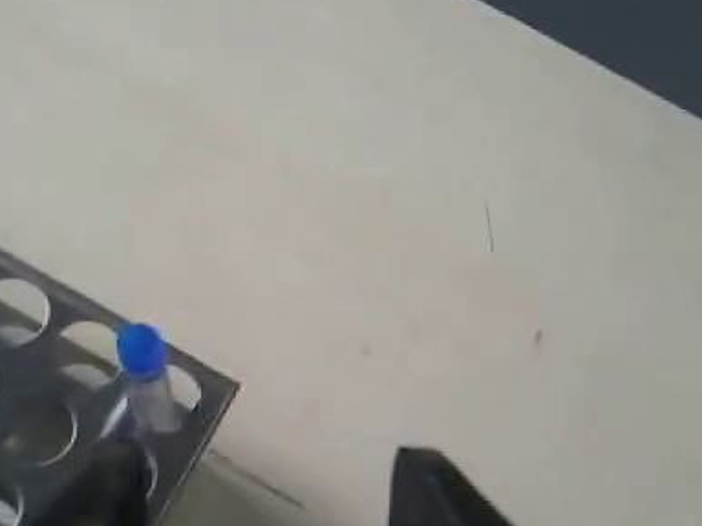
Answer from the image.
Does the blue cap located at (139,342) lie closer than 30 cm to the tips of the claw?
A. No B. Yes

B

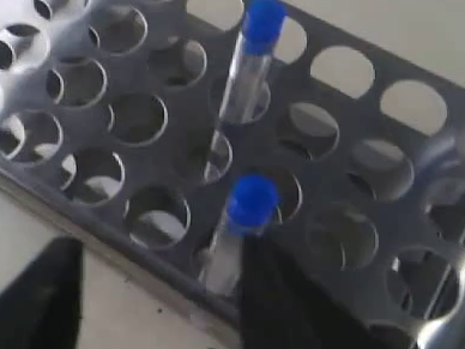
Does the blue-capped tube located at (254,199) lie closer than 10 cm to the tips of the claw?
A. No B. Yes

B

